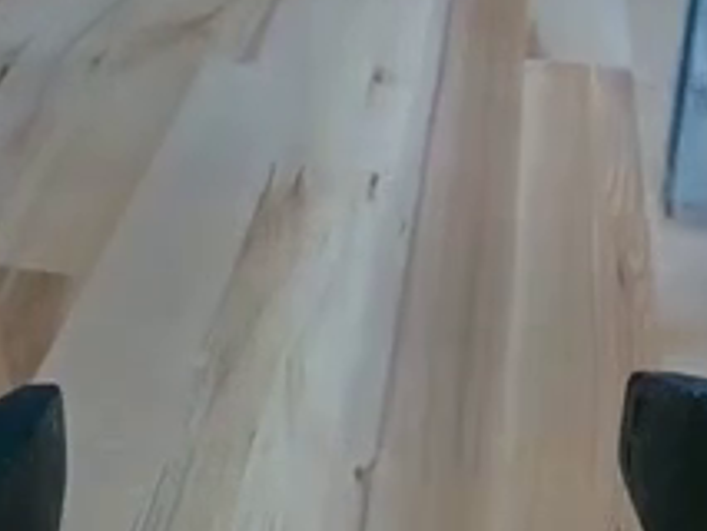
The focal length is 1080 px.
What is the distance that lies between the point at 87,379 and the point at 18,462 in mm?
227

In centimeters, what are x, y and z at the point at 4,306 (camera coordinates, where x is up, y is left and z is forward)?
(-1.3, 11.1, 33.2)

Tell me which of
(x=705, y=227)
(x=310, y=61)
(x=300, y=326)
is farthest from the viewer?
(x=310, y=61)

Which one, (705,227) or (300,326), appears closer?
(300,326)

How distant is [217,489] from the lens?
0.283 m

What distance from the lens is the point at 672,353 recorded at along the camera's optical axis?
335 mm

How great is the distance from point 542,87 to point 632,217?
0.300 ft

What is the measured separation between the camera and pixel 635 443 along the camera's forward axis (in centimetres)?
10.7

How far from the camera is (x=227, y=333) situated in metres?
0.329

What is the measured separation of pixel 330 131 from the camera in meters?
0.423

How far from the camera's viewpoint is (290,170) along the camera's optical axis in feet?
1.310

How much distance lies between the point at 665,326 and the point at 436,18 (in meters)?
0.215

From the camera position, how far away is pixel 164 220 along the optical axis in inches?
14.68

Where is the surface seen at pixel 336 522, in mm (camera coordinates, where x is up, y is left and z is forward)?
(-66, 5, 278)

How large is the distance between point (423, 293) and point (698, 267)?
0.308ft

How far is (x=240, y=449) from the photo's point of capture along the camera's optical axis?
0.294 m

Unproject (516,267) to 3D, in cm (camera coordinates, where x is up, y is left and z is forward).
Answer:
(0.0, -5.3, 36.4)

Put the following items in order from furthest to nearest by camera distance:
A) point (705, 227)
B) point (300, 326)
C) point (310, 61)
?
1. point (310, 61)
2. point (705, 227)
3. point (300, 326)

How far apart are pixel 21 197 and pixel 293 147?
0.104 metres

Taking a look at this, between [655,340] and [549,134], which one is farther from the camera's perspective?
[549,134]

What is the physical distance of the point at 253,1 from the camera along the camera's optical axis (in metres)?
0.507

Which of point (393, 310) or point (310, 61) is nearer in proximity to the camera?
point (393, 310)

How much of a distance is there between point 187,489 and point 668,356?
0.493ft
